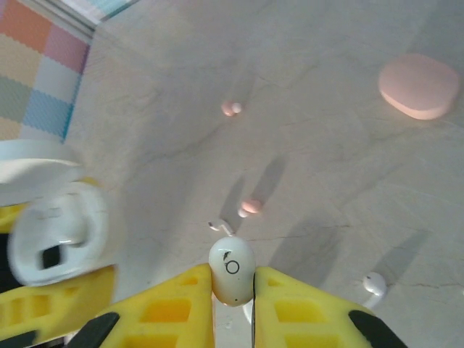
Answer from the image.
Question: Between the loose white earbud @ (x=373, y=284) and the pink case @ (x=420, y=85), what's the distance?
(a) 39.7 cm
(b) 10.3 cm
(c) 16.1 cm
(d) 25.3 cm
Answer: c

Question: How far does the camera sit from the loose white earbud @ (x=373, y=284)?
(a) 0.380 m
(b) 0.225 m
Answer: b

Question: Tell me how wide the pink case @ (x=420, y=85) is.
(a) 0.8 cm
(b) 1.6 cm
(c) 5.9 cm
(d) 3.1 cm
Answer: c

